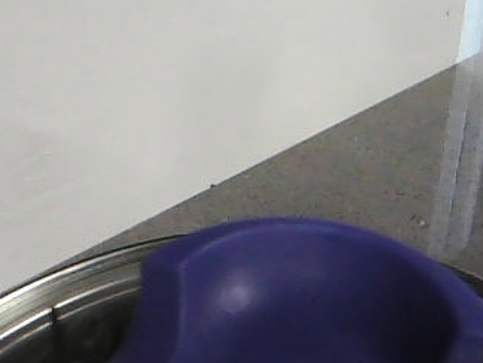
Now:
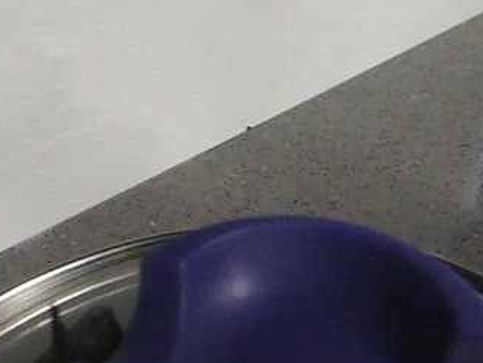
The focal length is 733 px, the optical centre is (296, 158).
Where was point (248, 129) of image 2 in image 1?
[211, 186]
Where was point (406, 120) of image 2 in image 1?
[351, 174]
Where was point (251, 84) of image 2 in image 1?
[213, 147]
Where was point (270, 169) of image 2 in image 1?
[229, 219]
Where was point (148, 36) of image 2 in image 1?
[119, 110]
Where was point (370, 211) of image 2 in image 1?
hidden
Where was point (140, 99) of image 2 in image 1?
[114, 162]
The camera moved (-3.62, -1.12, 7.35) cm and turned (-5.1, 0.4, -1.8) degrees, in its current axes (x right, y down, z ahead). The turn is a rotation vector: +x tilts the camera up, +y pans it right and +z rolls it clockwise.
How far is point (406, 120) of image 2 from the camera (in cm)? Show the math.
In image 1: (351, 174)
Lens distortion: small
Corrected for the turn = (351, 174) rotated by (5.1, -0.4, 1.8) degrees = (346, 110)
Shift in x = 346 - 406 = -60 px
Pixels from centre = 346 - 296 = 50 px
Depth = (focal length * move right - pixels from centre * move ahead) / shift = (733 * (-3.62) - 50 * 7.35) / (-60) = (-2653.46 - 367.5) / (-60) = -3020.96 / (-60) = 50.3 cm
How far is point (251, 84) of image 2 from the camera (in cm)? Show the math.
In image 1: (213, 147)
Lens distortion: small
Corrected for the turn = (213, 147) rotated by (5.1, -0.4, 1.8) degrees = (209, 79)
Shift in x = 209 - 251 = -42 px
Pixels from centre = 209 - 296 = -87 px
Depth = (focal length * move right - pixels from centre * move ahead) / shift = (733 * (-3.62) - (-87) * 7.35) / (-42) = (-2653.46 - (-639.45)) / (-42) = -2014.01 / (-42) = 48.0 cm
